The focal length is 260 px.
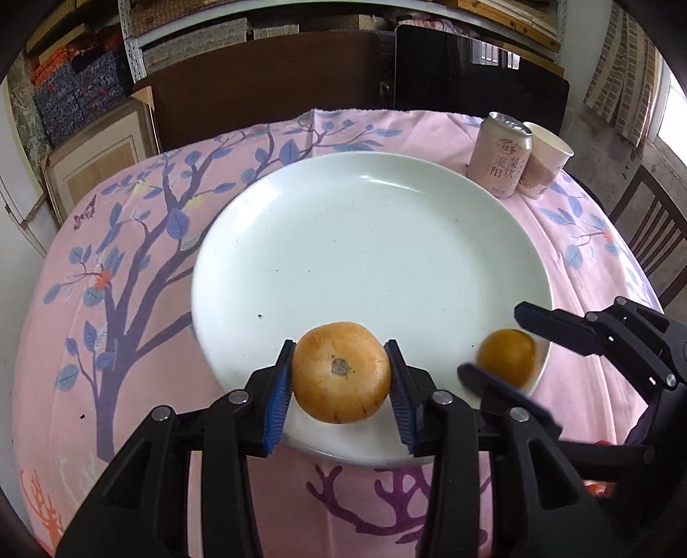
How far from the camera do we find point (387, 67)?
700 millimetres

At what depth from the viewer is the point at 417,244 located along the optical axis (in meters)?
0.208

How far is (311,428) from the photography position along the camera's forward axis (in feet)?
0.369

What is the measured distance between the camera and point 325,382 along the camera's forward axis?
0.298ft

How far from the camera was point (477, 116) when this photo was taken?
31.92 inches

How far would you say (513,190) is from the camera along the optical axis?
0.822 feet

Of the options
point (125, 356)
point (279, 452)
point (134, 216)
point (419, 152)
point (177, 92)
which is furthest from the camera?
point (177, 92)

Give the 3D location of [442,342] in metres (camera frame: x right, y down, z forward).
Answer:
(0.067, 0.039, 0.159)

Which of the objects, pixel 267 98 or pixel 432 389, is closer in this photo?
pixel 432 389

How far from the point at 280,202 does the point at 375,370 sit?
17.1cm

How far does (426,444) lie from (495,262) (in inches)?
6.93

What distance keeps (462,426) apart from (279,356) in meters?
0.073

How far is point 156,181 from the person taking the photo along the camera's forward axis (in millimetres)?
277

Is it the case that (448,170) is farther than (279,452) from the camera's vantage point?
Yes

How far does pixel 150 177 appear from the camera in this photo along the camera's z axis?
0.282 meters

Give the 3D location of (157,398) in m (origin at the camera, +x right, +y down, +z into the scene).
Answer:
(-0.125, 0.079, 0.137)

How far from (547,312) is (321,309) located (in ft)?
0.459
